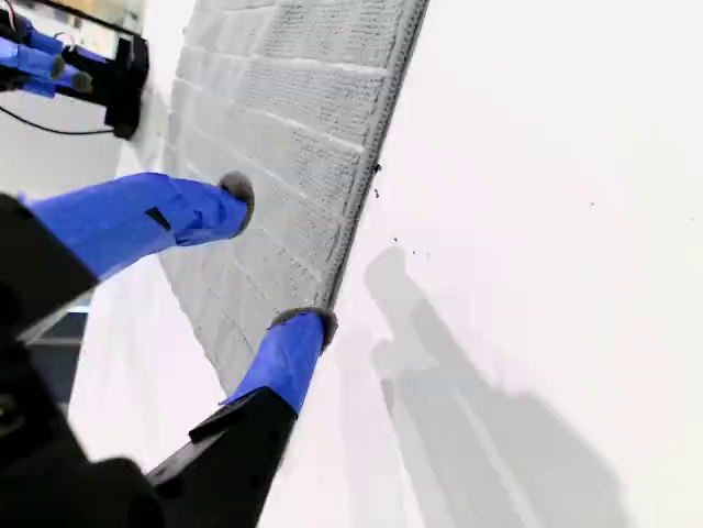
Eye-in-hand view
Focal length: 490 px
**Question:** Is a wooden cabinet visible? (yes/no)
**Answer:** no

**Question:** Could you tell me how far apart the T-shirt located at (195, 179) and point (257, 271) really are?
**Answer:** I can't tell, because I don't see any T-shirt.

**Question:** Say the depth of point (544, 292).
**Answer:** approx. 107 mm

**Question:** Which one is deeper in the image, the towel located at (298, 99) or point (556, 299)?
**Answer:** the towel located at (298, 99)

